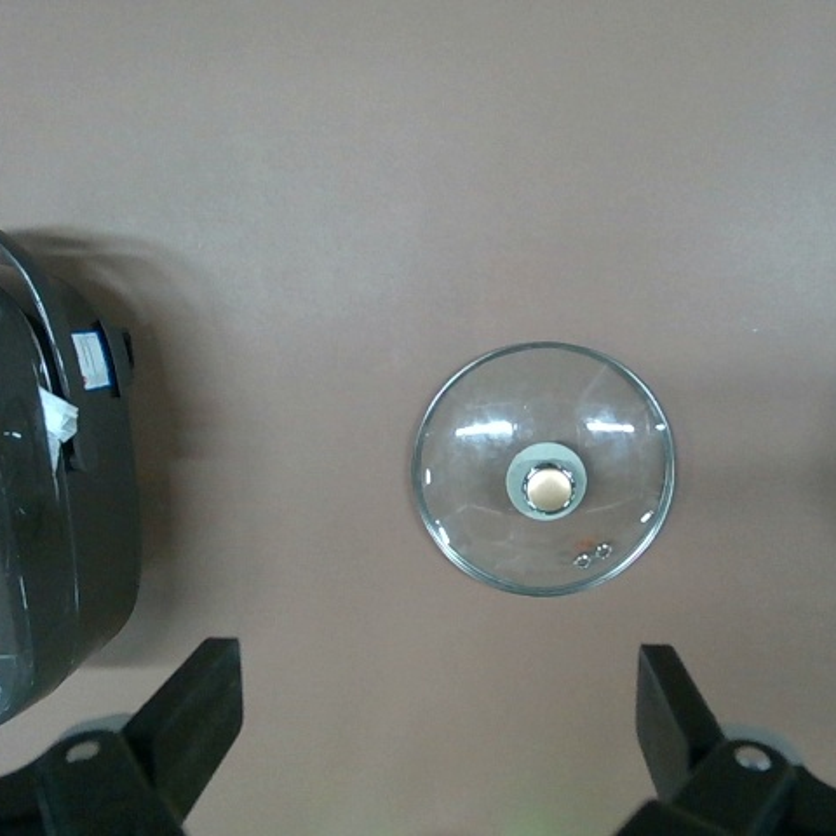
| Euclidean distance to the lid seen at x=544, y=448 from fingertips | 43.7 centimetres. |
